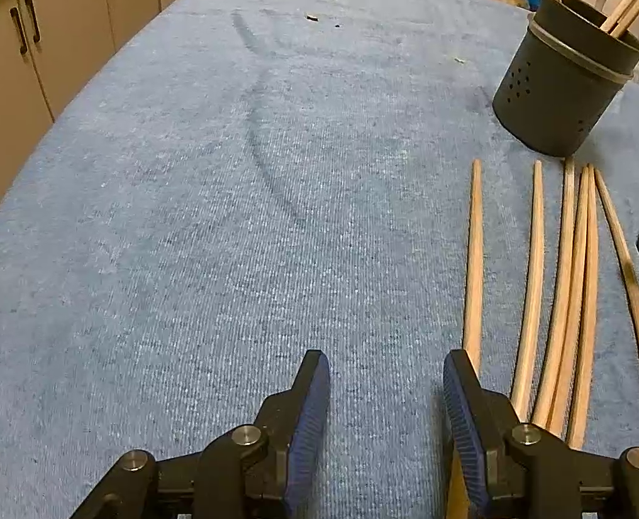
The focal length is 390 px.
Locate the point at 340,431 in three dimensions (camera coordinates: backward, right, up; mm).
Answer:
(-124, 6, -59)

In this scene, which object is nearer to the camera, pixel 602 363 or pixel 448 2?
pixel 602 363

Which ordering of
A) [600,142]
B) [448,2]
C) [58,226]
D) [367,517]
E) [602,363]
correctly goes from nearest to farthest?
1. [367,517]
2. [602,363]
3. [58,226]
4. [600,142]
5. [448,2]

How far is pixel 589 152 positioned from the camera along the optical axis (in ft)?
0.77

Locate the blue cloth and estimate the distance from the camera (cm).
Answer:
[202, 251], 16.1 cm

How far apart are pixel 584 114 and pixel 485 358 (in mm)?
176

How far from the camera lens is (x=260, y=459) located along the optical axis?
76 millimetres

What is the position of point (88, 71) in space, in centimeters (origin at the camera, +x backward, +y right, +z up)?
(-94.0, -74.2, 56.6)

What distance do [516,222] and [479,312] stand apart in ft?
0.22

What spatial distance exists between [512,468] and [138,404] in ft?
0.40

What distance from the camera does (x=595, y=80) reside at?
16.9 cm

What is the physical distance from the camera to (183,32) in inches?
11.13

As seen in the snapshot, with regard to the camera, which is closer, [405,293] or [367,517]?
[367,517]

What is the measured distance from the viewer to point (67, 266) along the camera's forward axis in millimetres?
151

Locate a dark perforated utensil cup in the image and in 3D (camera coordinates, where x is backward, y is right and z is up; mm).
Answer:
(570, 78), at (-177, 145, 111)

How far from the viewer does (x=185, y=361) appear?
0.13 m

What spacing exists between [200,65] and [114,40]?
1.15 metres

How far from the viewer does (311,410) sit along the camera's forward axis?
98 millimetres

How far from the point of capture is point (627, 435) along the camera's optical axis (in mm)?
119
